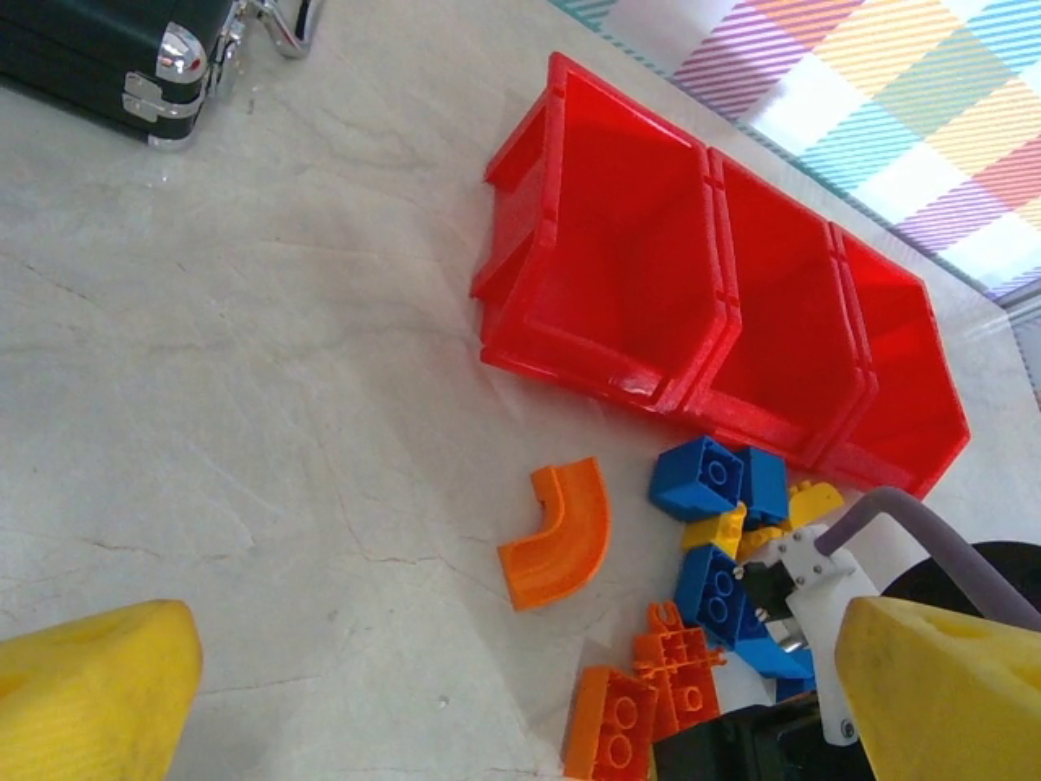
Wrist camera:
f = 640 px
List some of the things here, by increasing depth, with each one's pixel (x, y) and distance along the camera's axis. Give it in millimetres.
- black case: [148, 69], 253 mm
- orange toy block: [610, 733], 283 mm
- orange curved pipe: [542, 568], 308 mm
- orange toy block: [677, 659], 317 mm
- blue toy block: [700, 479], 353 mm
- blue toy block: [763, 488], 385 mm
- red plastic bin: [609, 270], 431 mm
- red plastic bin: [797, 371], 435 mm
- red plastic bin: [916, 425], 474 mm
- plaid cloth: [924, 116], 629 mm

